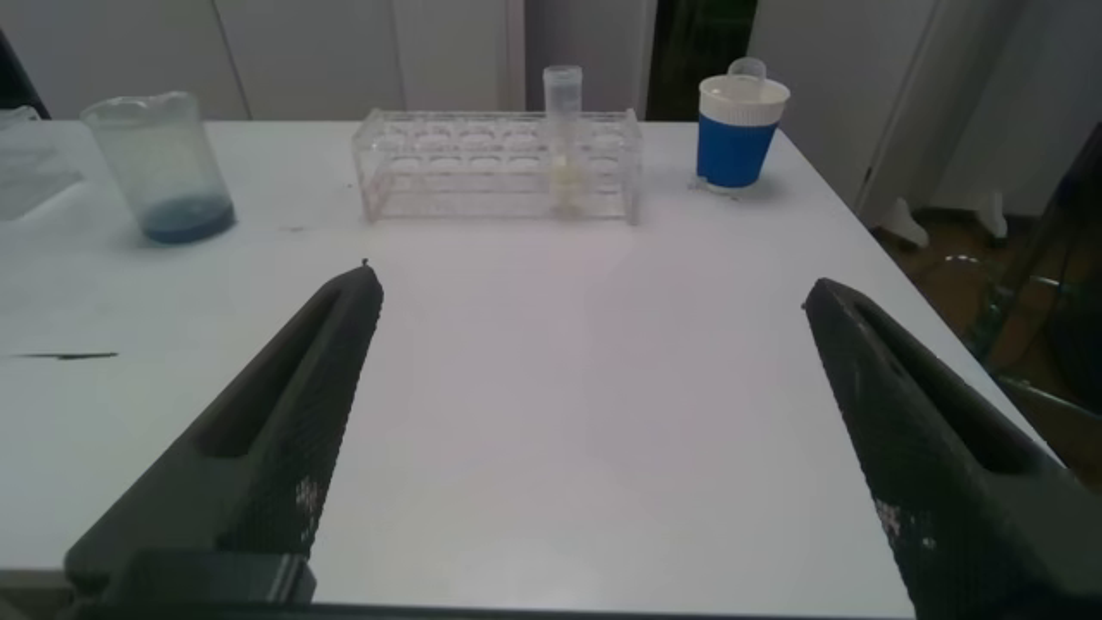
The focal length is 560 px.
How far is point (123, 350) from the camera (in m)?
0.366
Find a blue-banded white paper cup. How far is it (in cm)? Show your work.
Location: (744, 100)
Endpoints: (741, 187), (745, 58)
Apparent size = sqrt((745 - 741)^2 + (187 - 58)^2) = 129 px
Real size ≈ 11.5 cm
Distance from the camera = focal length * real size / apparent size = 560 * 11.5 / 129 = 49.9 cm
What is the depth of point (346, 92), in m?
1.368
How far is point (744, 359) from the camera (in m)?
0.356
